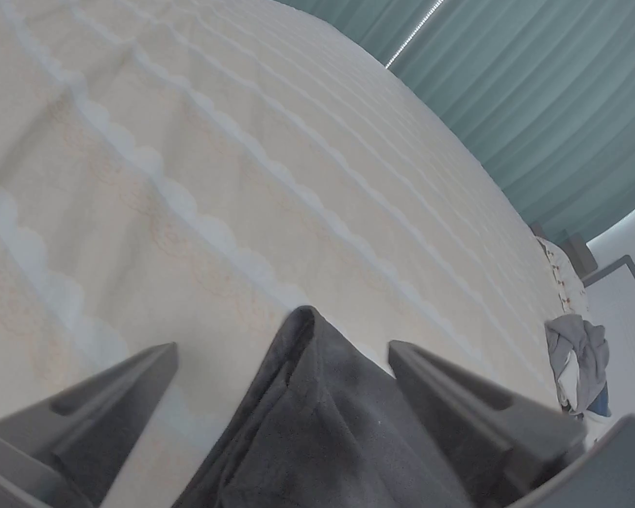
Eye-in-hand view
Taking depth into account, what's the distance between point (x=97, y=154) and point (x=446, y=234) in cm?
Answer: 35.6
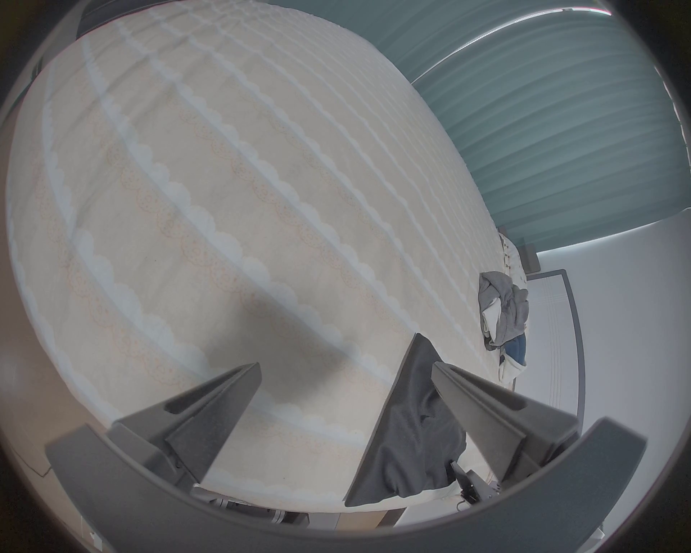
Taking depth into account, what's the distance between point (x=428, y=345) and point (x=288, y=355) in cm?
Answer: 18.8
